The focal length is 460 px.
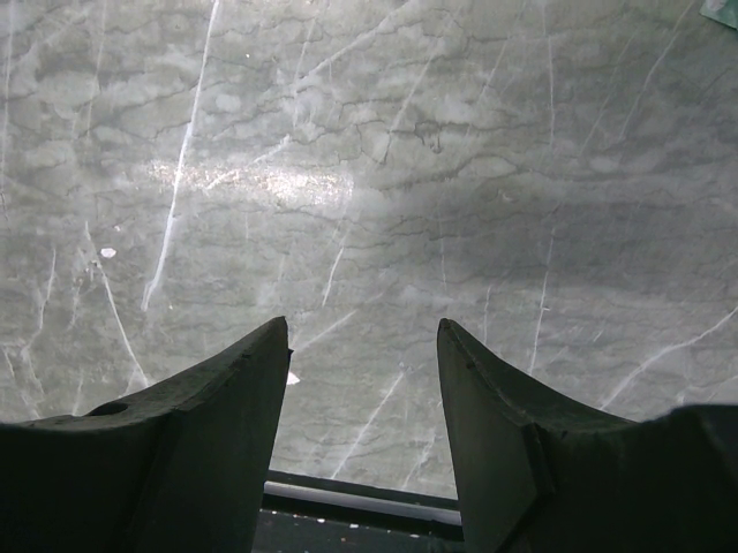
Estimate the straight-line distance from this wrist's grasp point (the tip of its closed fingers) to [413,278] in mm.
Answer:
54

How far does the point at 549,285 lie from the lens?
7.41 inches

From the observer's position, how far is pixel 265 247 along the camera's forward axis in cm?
20.0

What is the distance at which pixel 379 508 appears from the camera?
0.894 feet

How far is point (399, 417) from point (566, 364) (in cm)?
8.6

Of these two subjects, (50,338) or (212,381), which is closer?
(212,381)

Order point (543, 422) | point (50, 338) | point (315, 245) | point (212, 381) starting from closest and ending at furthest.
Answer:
point (543, 422)
point (212, 381)
point (315, 245)
point (50, 338)

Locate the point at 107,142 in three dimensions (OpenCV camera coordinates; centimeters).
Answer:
(-11.3, -5.5, 18.8)

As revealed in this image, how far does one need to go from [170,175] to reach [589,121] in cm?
16.6

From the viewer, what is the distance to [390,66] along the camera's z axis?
159 mm

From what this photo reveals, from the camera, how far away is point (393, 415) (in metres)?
0.233

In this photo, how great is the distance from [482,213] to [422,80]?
0.180ft

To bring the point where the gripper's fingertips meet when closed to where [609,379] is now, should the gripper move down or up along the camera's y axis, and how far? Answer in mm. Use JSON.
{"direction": "down", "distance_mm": 29}

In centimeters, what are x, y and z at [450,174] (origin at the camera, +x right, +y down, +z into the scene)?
(2.8, -3.8, 17.3)

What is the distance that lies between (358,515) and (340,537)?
0.90 inches

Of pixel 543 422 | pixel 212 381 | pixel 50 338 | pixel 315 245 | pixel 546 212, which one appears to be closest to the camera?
pixel 543 422

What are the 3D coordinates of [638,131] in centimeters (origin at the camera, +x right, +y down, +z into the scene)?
(9.1, -5.0, 15.7)

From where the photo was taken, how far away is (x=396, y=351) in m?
0.215

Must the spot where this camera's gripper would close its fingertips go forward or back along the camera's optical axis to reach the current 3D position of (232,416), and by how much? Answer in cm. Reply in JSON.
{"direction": "back", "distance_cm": 5.6}

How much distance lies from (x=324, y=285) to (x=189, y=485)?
135 mm

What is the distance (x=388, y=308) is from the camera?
205 mm

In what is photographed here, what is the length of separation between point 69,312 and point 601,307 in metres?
0.259

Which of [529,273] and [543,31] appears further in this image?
[529,273]

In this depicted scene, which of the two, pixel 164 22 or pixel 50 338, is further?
pixel 50 338

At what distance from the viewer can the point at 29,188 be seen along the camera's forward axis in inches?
8.04

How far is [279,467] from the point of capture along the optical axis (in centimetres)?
26.6

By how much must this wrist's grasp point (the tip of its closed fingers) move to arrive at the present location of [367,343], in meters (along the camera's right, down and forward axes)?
(0.000, 0.015, 0.066)
